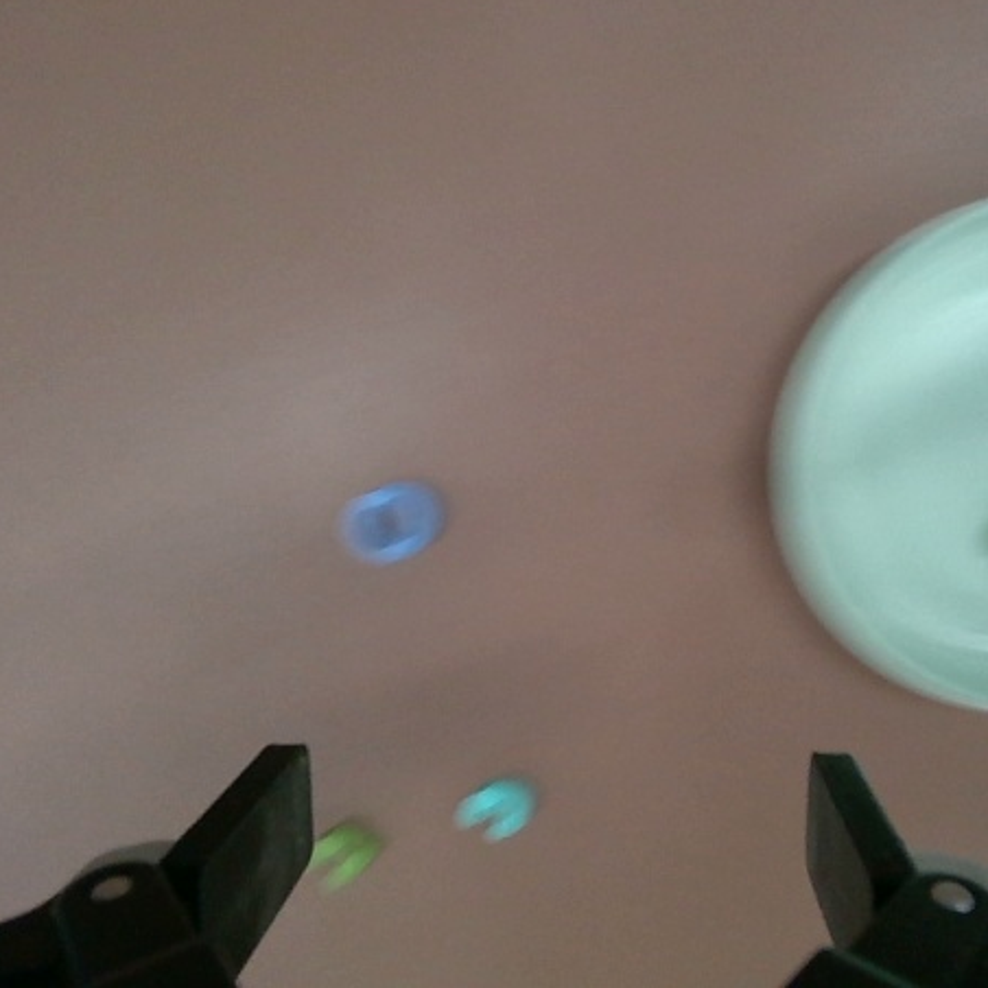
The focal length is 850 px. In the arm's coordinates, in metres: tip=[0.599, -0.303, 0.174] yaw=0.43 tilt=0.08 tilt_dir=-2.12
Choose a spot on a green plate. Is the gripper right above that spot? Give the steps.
Green plate: at (956, 353)
Going straight down, the gripper lands at: (619, 568)
Error right in the picture ~ 0.127 m
Error up in the picture ~ 0.083 m
Picture right, in the arm's axes = (cos(yaw), sin(yaw)) = (cos(0.43), sin(0.43)) = (0.909, 0.417)
Picture up, in the arm's axes = (-sin(yaw), cos(yaw)) = (-0.417, 0.909)
Move = error right * picture right + error up * picture up = 0.127 * (0.909, 0.417) + 0.083 * (-0.417, 0.909) = (0.081, 0.128) m
New position = tip + move = (0.599, -0.303) + (0.081, 0.128) = (0.680, -0.175) m
Distance to move = sqrt(0.081**2 + 0.128**2) = 0.151 m
Lined up (within 0.02 m)? 0.151 >= 0.02, so no
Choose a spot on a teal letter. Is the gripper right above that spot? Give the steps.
Teal letter: at (492, 812)
Going straight down, the gripper lands at: (619, 568)
Error right in the picture ~ -0.056 m
Error up in the picture ~ -0.108 m
Picture right, in the arm's axes = (cos(yaw), sin(yaw)) = (cos(0.43), sin(0.43)) = (0.909, 0.417)
Picture up, in the arm's axes = (-sin(yaw), cos(yaw)) = (-0.417, 0.909)
Move = error right * picture right + error up * picture up = -0.056 * (0.909, 0.417) + (-0.108) * (-0.417, 0.909) = (-0.006, -0.122) m
New position = tip + move = (0.599, -0.303) + (-0.006, -0.122) = (0.593, -0.425) m
Distance to move = sqrt((-0.006)**2 + (-0.122)**2) = 0.122 m
Lined up (within 0.02 m)? 0.122 >= 0.02, so no
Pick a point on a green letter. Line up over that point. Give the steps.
Green letter: at (346, 853)
Going straight down, the gripper lands at: (619, 568)
Error right in the picture ~ -0.122 m
Error up in the picture ~ -0.130 m
Picture right, in the arm's axes = (cos(yaw), sin(yaw)) = (cos(0.43), sin(0.43)) = (0.909, 0.417)
Picture up, in the arm's axes = (-sin(yaw), cos(yaw)) = (-0.417, 0.909)
Move = error right * picture right + error up * picture up = -0.122 * (0.909, 0.417) + (-0.130) * (-0.417, 0.909) = (-0.057, -0.169) m
New position = tip + move = (0.599, -0.303) + (-0.057, -0.169) = (0.542, -0.472) m
Distance to move = sqrt((-0.057)**2 + (-0.169)**2) = 0.178 m
Lined up before moving (within 0.02 m)? 0.178 >= 0.02, so no
